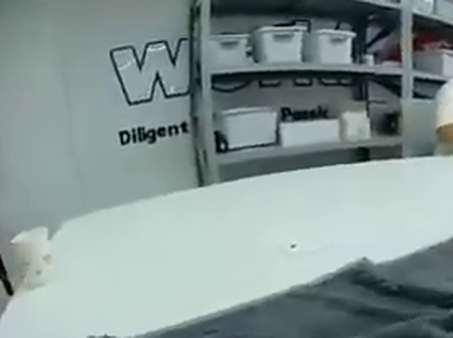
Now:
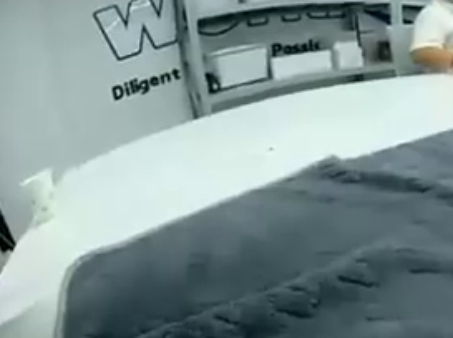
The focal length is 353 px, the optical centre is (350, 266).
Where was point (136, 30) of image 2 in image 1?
[150, 76]
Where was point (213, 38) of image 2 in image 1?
[224, 95]
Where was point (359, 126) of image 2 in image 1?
[384, 221]
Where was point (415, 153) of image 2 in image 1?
[446, 259]
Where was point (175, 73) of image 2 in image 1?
[183, 126]
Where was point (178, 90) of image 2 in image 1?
[185, 144]
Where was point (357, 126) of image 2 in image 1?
[382, 221]
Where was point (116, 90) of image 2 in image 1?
[123, 135]
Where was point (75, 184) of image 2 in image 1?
[74, 242]
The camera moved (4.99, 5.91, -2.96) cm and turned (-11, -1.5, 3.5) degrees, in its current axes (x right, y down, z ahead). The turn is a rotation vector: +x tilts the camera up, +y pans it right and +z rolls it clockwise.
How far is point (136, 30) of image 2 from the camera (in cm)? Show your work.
Match in image 1: (150, 76)
Lens distortion: too large to triangulate
Estimated depth ≈ 173.4 cm
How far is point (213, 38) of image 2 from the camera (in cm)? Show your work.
Match in image 1: (224, 95)
Lens distortion: too large to triangulate
Estimated depth ≈ 208.6 cm
